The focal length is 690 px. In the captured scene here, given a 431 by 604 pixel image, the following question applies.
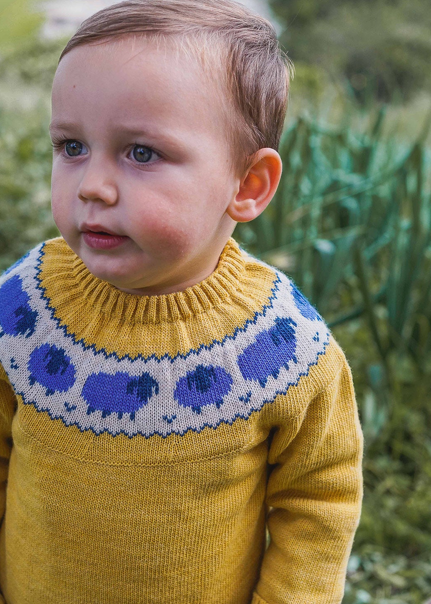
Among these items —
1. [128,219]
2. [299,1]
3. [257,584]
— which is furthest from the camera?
[299,1]

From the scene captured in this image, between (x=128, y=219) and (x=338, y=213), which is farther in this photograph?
(x=338, y=213)

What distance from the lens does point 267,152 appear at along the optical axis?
1.00m

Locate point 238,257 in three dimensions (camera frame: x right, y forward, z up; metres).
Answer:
(0.04, 1.09, 0.07)

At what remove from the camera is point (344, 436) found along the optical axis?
3.60 feet

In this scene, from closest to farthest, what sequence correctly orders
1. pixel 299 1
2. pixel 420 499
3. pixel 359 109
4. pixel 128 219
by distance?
pixel 128 219, pixel 420 499, pixel 359 109, pixel 299 1

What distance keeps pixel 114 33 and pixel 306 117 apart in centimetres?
177

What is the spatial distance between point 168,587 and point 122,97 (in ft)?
2.40

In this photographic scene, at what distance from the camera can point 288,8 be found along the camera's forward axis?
1351cm

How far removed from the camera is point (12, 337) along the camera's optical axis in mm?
1037

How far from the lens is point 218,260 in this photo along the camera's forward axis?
108cm

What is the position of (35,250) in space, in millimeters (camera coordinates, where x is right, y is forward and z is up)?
(-297, 1141, 85)

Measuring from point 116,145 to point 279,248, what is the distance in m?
1.50

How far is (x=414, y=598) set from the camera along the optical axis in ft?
6.18

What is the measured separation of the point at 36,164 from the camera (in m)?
3.42

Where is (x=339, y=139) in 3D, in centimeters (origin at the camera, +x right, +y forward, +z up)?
(48, 270, 63)

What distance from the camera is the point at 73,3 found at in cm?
785

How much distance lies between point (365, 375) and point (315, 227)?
593mm

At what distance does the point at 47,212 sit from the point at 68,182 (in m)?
2.18

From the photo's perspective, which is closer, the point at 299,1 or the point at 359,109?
the point at 359,109

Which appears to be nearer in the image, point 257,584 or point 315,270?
point 257,584

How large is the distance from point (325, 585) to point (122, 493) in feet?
1.24

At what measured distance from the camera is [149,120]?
34.3 inches
